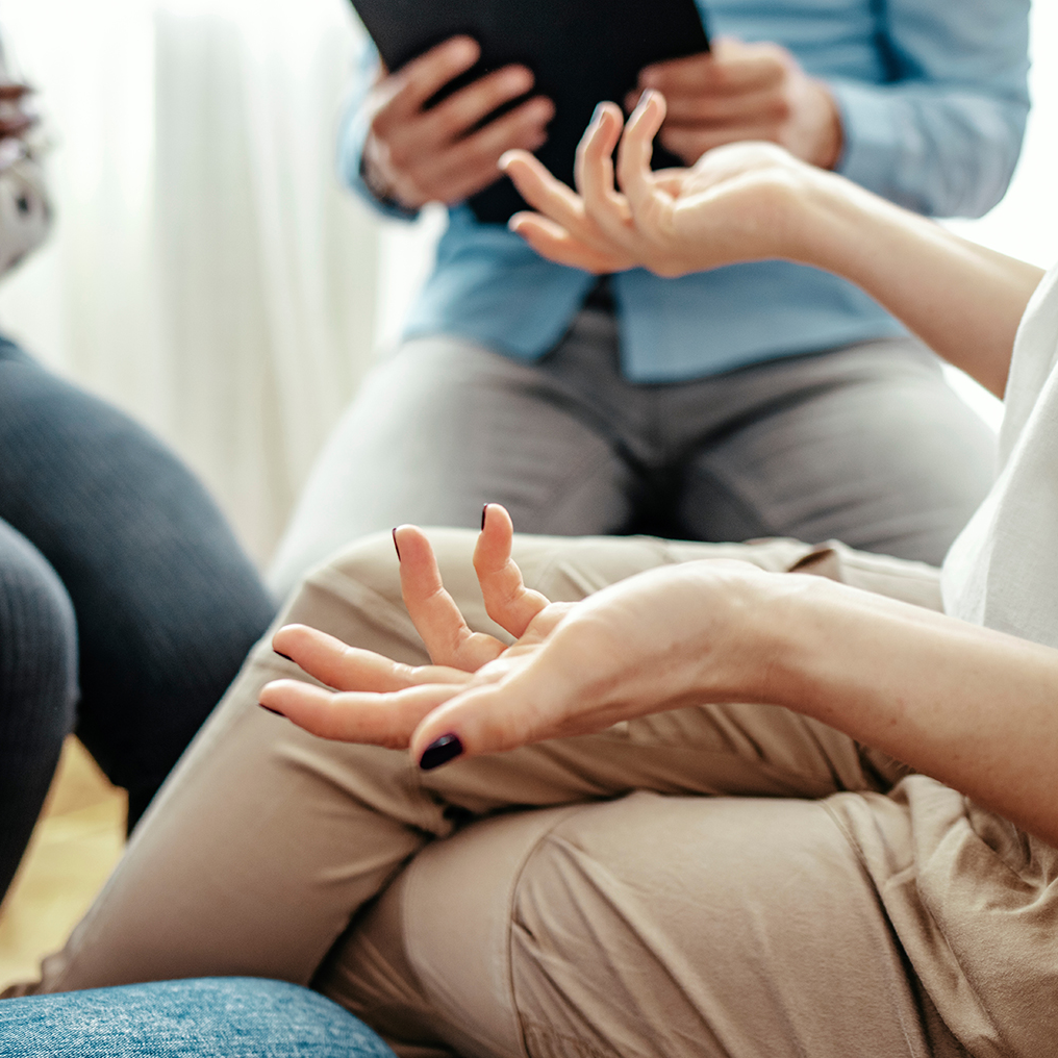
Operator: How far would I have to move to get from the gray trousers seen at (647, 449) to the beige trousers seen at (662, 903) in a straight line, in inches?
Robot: 17.1 in
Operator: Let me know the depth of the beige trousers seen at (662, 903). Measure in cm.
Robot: 51.2 cm
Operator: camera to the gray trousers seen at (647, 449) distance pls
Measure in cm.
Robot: 89.6 cm
